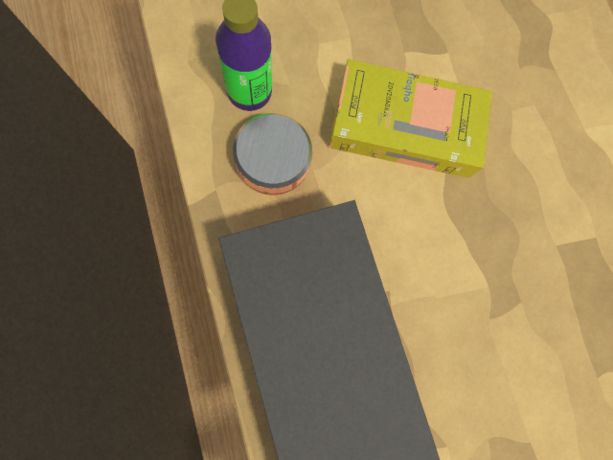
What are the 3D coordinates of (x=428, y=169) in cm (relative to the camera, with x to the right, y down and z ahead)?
(14.2, -7.1, 49.2)

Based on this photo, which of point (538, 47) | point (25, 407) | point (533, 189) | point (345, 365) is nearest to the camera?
point (345, 365)

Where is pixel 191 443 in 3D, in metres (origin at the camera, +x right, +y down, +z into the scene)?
(-0.267, 0.493, 0.976)

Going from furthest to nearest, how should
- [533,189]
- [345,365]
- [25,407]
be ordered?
[533,189] → [25,407] → [345,365]

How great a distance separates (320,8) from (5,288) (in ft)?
1.573

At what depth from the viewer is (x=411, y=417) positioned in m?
0.367

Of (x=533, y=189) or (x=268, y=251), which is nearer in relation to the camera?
(x=268, y=251)

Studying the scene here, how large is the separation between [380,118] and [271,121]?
0.119 metres

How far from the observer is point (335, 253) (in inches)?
15.30

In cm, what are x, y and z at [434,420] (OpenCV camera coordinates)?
(13.4, 19.9, 44.2)

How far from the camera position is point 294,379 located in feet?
1.198

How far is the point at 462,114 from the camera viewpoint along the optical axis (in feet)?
1.536

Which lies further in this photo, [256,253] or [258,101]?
[258,101]

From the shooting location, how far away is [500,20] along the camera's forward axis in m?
0.539

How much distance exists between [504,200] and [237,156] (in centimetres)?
31.1

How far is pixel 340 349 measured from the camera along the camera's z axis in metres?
0.373

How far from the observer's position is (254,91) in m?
0.449

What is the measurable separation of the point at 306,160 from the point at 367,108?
0.090 metres

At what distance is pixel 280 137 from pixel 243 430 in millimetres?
304

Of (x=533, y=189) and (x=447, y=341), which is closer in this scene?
(x=447, y=341)

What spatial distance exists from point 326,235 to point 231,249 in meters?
0.088

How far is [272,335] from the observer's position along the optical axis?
37.1cm

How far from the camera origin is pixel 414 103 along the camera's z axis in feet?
1.530
